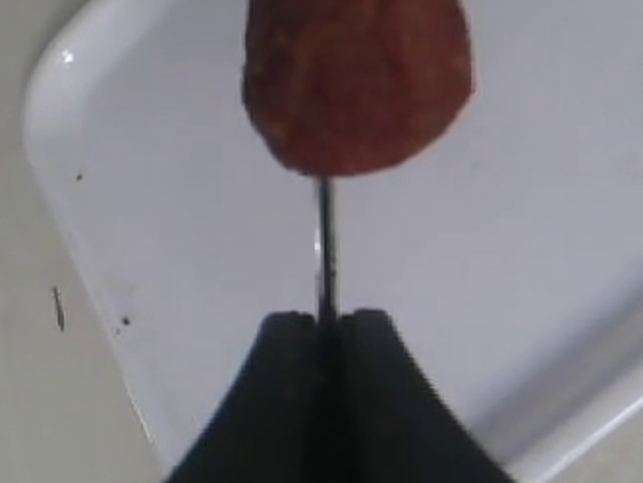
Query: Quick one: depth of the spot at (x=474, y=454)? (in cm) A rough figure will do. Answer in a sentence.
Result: The range from the camera to the spot at (x=474, y=454) is 9 centimeters.
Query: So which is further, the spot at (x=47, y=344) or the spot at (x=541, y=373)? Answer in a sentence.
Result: When the spot at (x=47, y=344) and the spot at (x=541, y=373) are compared by camera distance, the farther is the spot at (x=47, y=344).
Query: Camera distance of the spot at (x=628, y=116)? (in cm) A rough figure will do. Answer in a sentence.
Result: The range from the camera to the spot at (x=628, y=116) is 21 centimeters.
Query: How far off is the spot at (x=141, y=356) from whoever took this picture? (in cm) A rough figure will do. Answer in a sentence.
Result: The spot at (x=141, y=356) has a depth from the camera of 27 centimeters.
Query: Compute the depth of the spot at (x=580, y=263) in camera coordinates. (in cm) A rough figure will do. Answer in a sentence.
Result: The estimated depth of the spot at (x=580, y=263) from the camera is 21 centimeters.
